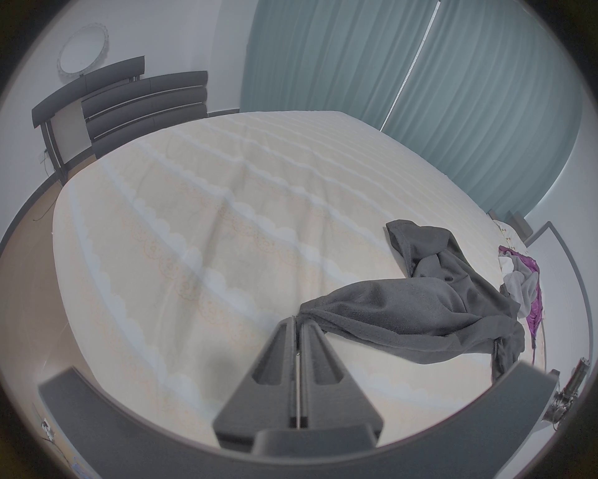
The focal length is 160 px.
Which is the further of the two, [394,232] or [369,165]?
[369,165]

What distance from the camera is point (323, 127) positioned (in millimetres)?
518

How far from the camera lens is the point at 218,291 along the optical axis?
11.8cm

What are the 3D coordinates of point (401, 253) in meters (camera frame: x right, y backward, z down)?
(0.139, -0.194, 0.018)

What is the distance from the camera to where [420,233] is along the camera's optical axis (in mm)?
194

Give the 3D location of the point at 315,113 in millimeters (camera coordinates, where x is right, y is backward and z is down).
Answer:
(92, -709, -653)

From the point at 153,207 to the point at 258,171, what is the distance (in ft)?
0.493

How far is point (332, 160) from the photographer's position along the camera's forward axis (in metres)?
0.326

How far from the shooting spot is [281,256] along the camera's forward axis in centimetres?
15.2

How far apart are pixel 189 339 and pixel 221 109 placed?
8.123 feet

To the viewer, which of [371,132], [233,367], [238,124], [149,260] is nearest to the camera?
[233,367]

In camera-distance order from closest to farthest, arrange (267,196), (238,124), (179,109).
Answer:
1. (267,196)
2. (238,124)
3. (179,109)

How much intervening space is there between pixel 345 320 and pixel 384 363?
6.0 cm

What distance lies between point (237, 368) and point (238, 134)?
38.8 cm

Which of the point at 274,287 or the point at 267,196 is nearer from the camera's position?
the point at 274,287

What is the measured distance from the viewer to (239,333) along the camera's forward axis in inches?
4.13

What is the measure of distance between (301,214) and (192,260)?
128mm

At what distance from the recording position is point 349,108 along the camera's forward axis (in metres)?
1.175

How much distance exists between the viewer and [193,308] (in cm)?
10.4

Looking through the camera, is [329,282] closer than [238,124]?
Yes

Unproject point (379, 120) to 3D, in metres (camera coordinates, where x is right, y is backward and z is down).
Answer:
(0.698, -1.111, -1.019)

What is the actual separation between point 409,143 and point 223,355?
5.488 ft

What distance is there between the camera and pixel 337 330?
11.3cm
